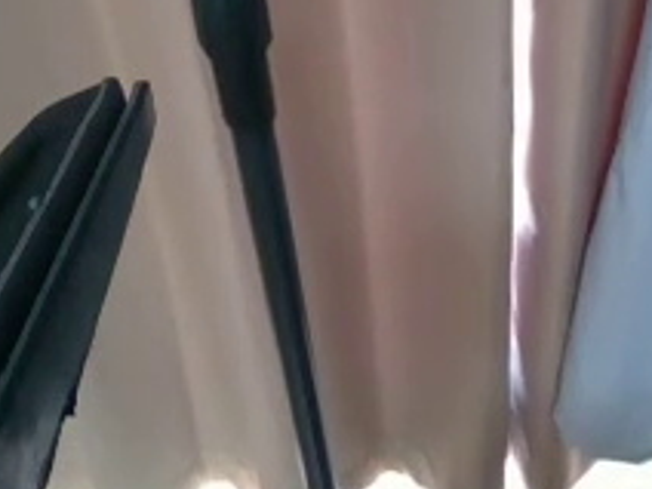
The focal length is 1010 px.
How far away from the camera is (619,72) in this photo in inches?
26.79

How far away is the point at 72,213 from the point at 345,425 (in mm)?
991

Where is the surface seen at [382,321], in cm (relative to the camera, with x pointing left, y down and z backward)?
(-5.7, 7.2, -98.8)

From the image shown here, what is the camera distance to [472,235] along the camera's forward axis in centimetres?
83.1

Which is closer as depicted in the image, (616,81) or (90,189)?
(90,189)

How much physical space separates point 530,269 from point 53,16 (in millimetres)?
425

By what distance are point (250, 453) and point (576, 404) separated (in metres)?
0.396

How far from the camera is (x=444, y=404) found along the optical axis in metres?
1.035

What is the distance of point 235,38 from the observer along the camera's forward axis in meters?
0.461

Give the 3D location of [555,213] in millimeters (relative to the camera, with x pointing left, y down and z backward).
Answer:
(-179, -25, -782)

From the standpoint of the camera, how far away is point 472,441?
3.460 ft

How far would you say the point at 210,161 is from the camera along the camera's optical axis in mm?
778

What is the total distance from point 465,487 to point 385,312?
0.832 feet

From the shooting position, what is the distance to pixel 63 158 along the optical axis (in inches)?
5.25

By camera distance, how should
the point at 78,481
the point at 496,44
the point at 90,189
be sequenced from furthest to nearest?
the point at 78,481
the point at 496,44
the point at 90,189

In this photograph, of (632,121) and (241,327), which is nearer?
(632,121)

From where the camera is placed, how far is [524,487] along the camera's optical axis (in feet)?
3.718

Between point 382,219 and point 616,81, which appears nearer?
point 616,81

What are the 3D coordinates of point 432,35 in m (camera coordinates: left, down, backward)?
(-0.074, -0.147, -0.696)

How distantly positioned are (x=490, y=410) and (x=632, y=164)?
0.372 m

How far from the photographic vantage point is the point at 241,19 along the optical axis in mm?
456

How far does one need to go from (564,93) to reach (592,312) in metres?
0.211

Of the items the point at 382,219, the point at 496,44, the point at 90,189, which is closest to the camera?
the point at 90,189
